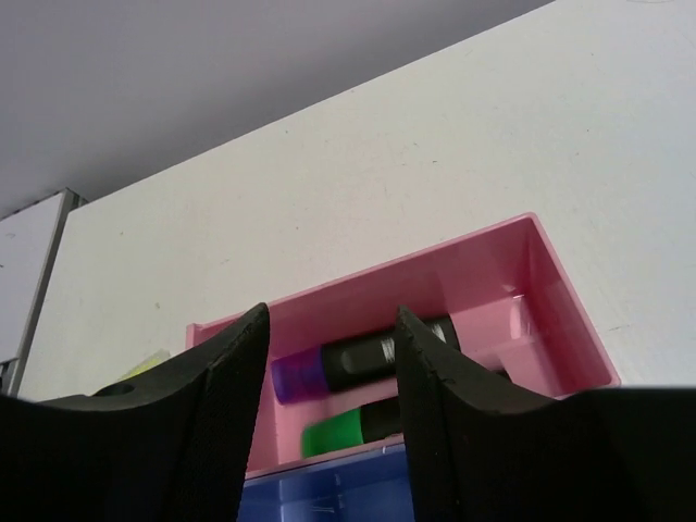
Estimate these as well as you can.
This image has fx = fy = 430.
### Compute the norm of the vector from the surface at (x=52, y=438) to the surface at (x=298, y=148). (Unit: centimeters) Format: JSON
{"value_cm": 32.9}

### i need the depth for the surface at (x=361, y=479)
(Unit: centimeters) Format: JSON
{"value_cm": 18.6}

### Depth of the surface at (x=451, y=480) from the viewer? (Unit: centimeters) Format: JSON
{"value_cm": 6.7}

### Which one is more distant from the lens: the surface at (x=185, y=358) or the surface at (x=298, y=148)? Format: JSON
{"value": "surface at (x=298, y=148)"}

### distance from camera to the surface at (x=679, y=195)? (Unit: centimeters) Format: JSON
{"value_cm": 22.2}

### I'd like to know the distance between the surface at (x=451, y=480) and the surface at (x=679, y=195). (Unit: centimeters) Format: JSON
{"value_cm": 23.2}

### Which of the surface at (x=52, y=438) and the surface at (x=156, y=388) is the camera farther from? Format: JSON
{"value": "surface at (x=156, y=388)"}

